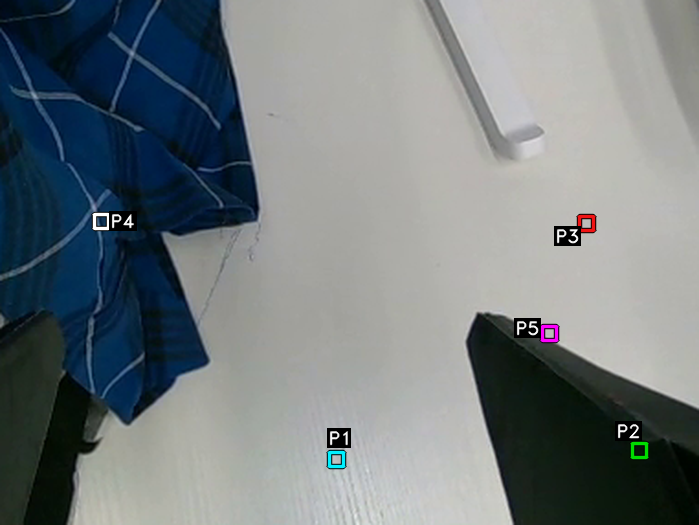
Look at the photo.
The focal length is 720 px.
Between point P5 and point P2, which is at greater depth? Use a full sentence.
Comparing how far point P5 and point P2 are from the camera, the farther is point P5.

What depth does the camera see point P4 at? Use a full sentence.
Point P4 is at a depth of 308 mm.

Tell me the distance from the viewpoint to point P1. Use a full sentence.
The distance from the camera to point P1 comes out to 472 mm.

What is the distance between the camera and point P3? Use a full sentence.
As far as I can tell, point P3 is 555 mm from the camera.

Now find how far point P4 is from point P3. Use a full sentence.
The vector from point P3 to point P4 has a length of 378 mm.

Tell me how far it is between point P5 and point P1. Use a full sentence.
Point P5 and point P1 are 177 mm apart.

